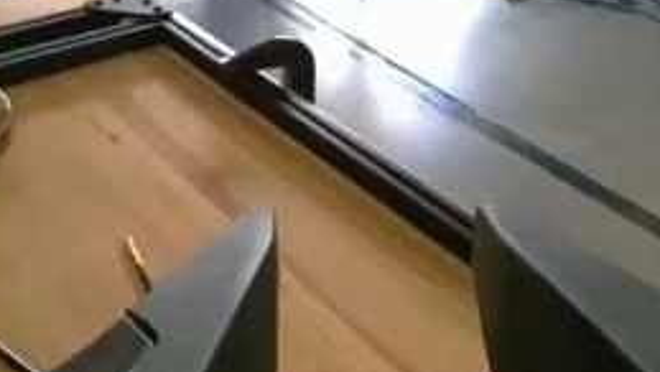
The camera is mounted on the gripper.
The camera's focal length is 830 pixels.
Query: What is the distance between the camera and point column 24, row 113? Report lengths in mm. Answer in JSON.
Result: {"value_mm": 636}
Query: Estimate the distance that separates point column 24, row 113 and point column 39, row 187. Report lengths in mm. Answer in JSON.
Result: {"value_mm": 101}
Query: As seen in the photo, which lies farther from the camera: point column 393, row 276 or point column 482, row 268? Answer in JSON.
Result: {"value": "point column 393, row 276"}
Query: For the log: distance between point column 426, row 87 and point column 159, row 118? Report lengths in mm. Answer in JSON.
Result: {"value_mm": 1907}
